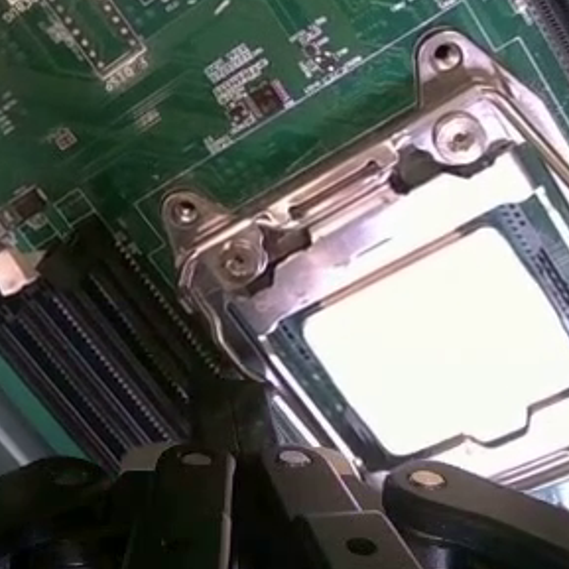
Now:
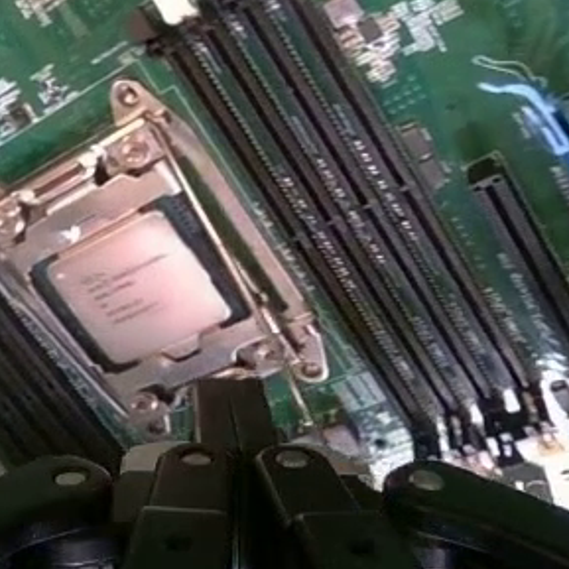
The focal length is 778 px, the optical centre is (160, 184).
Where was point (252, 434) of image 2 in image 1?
on the gripper
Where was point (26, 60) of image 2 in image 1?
[284, 12]
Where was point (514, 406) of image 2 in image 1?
out of view
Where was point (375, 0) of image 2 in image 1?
out of view
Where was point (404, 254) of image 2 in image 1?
out of view
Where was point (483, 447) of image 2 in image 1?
out of view
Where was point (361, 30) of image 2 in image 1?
out of view
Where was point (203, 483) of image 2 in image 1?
on the gripper
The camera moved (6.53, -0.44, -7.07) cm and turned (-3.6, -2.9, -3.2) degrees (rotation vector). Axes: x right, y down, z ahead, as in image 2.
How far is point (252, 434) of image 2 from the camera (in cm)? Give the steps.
Same point in image 1: it moves with the camera, so can't triangulate
Depth by eye ≈ 12.5 cm
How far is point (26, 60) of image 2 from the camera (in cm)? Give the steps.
Same point in image 1: (284, 12)
Lens distortion: small
Corrected for the turn = (284, 12) rotated by (3.6, 2.9, 3.2) degrees = (338, -33)
Disparity in x = 338 - 26 = 312 px
Pixels from centre = 338 - 160 = 178 px
Depth = (focal length * move right - pixels from centre * move ahead) / disparity = (778 * 6.53 - 178 * (-7.07)) / 312 = (5080.34 - (-1258.46)) / 312 = 6338.8 / 312 = 20.3 cm
